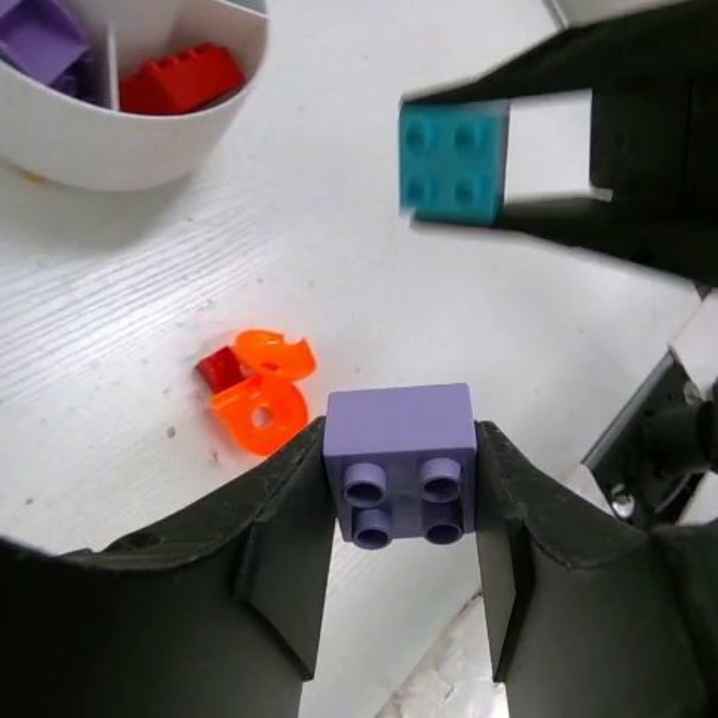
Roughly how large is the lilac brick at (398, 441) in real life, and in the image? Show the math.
Real span ≈ 3.5 cm
Edge pixels: (395, 387), (405, 537)
Span in pixels = √((405 - 395)² + (537 - 387)²) = 150 px
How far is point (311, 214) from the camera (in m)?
0.40
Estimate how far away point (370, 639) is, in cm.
35.5
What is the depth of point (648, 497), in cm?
53.7
